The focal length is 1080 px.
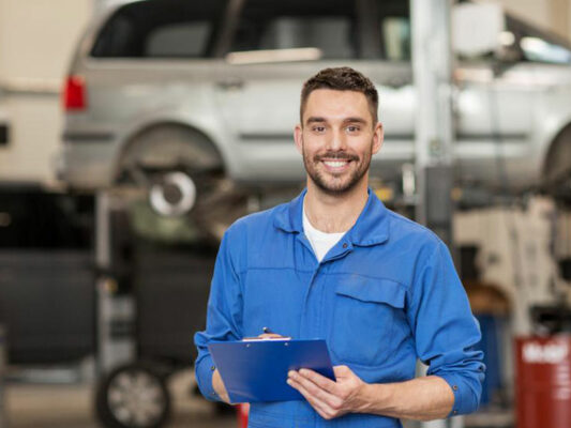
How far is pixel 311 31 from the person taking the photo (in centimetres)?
665

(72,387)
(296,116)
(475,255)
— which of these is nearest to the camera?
(296,116)

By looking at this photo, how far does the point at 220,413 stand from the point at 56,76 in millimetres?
6249

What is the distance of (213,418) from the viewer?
8.03 meters

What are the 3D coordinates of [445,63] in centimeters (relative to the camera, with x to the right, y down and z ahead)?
(71, -67, 483)

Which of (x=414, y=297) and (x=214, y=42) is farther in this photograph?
(x=214, y=42)

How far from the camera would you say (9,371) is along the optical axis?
29.7ft

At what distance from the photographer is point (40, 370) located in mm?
9365

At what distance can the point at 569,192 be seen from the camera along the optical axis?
6720 mm

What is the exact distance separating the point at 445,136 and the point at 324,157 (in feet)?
9.81

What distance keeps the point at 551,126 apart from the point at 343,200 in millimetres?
4933

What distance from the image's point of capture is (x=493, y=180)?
22.0 feet

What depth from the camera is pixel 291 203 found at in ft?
6.74

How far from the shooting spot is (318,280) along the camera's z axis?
6.38 feet

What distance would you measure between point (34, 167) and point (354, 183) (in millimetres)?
11275

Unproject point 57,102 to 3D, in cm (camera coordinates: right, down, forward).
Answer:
(-273, -134, 1305)

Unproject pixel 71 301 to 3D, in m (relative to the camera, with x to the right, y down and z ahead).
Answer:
(-1.87, 0.76, 9.51)

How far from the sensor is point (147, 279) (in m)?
7.66

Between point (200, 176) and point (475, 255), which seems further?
point (475, 255)

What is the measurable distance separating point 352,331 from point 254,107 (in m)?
4.74

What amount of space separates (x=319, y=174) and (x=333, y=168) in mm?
28

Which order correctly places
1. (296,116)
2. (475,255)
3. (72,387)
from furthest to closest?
(72,387) → (475,255) → (296,116)

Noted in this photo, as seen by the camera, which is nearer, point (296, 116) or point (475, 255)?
point (296, 116)
